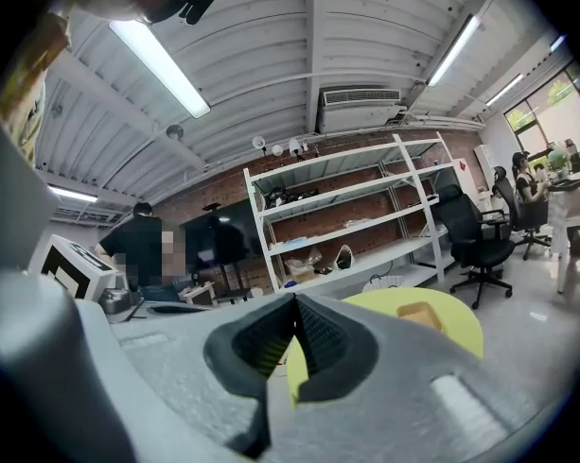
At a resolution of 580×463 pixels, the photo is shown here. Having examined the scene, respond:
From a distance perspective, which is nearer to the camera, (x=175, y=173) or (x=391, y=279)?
(x=391, y=279)

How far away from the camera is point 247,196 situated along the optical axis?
2.15m

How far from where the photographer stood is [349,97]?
1.36 m

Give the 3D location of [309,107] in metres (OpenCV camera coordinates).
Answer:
(0.273, -1.719, 1.571)

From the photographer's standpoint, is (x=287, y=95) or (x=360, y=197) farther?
(x=360, y=197)

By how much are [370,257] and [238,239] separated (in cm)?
162.3

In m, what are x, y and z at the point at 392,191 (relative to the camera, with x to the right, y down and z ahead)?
(1.622, -0.623, 1.926)

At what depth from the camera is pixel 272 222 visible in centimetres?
213.6

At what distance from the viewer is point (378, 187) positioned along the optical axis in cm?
170.8

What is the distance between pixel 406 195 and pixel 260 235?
2399mm

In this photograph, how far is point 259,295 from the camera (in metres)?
2.08

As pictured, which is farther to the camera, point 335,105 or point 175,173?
point 175,173

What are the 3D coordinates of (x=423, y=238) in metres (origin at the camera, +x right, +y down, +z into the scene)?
(1.711, 0.113, 1.441)

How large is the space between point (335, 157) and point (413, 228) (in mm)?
1787

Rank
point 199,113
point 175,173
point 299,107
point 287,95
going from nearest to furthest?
point 199,113 < point 287,95 < point 299,107 < point 175,173

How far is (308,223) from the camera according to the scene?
2100 mm

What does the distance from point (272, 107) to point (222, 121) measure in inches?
29.32

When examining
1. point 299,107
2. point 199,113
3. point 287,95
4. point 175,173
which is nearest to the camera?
point 199,113

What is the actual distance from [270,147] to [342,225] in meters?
1.69

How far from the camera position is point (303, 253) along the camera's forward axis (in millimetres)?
2051

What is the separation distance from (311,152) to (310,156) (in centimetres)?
7.6

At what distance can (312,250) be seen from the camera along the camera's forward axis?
5.384 ft

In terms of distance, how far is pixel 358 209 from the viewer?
204.2 centimetres
